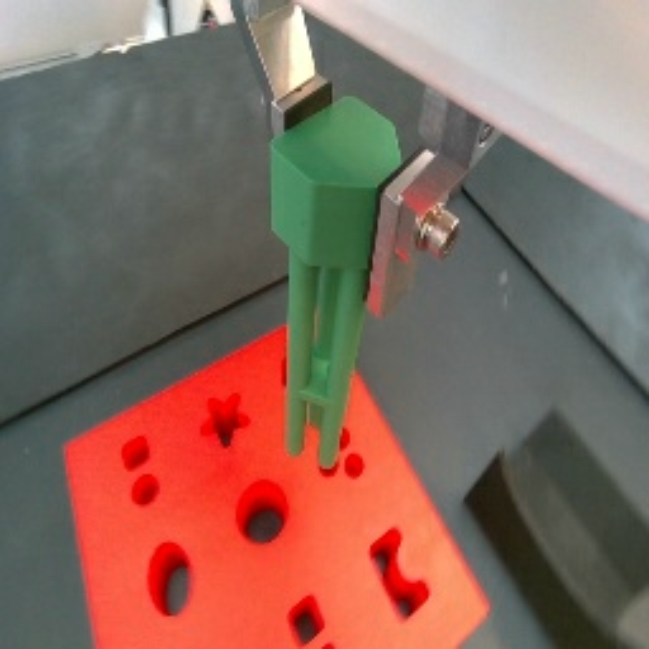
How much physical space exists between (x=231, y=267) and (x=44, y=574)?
10.15 inches

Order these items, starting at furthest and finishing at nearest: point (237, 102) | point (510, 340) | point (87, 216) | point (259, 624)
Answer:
1. point (510, 340)
2. point (237, 102)
3. point (87, 216)
4. point (259, 624)

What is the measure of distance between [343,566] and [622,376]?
360 millimetres

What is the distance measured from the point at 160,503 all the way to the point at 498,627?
0.269 m

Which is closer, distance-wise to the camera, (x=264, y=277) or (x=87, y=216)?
(x=87, y=216)

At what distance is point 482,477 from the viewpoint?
32.1 cm

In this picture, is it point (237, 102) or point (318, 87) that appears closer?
point (318, 87)

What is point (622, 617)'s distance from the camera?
311 mm

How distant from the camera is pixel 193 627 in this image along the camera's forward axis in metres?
0.252

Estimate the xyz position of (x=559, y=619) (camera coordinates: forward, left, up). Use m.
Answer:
(0.289, -0.178, -0.162)

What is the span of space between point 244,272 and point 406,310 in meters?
0.185

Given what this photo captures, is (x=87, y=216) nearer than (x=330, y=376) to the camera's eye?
No

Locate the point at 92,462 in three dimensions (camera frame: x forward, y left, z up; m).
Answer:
(0.298, 0.170, -0.077)

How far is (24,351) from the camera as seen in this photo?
35.5cm

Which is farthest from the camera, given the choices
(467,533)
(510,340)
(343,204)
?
(510,340)

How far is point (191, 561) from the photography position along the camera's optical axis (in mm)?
270

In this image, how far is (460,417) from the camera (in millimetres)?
394

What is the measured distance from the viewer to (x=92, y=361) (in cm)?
38.0

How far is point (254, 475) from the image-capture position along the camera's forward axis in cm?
30.1

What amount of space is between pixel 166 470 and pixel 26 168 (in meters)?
0.237

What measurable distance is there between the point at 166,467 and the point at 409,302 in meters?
0.291

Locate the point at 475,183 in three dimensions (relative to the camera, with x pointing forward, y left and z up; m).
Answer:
(0.546, -0.219, 0.149)

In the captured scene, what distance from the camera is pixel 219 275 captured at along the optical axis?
0.423m
